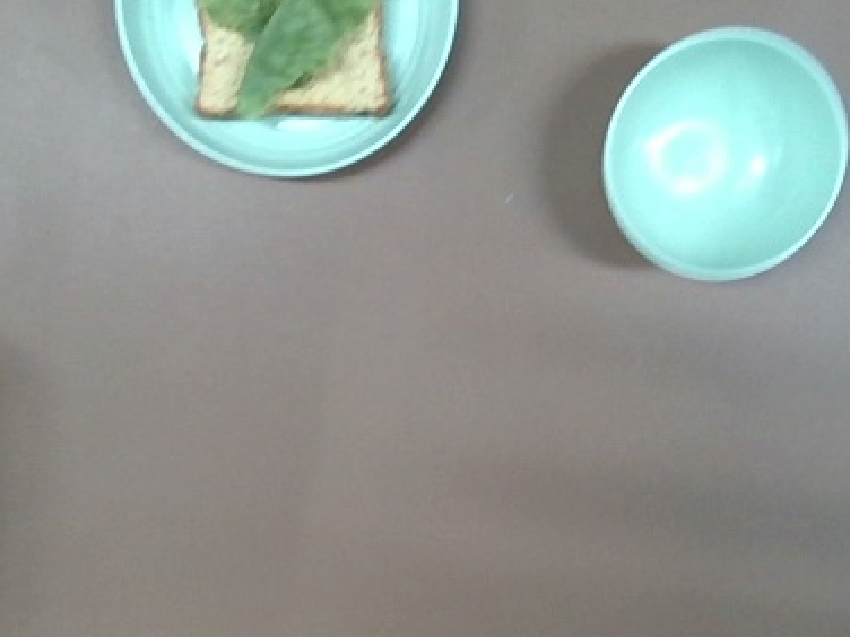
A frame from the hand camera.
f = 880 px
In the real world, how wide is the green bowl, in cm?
13.3 centimeters
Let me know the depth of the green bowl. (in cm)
52.0 centimeters
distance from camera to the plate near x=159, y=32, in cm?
51.7 centimeters
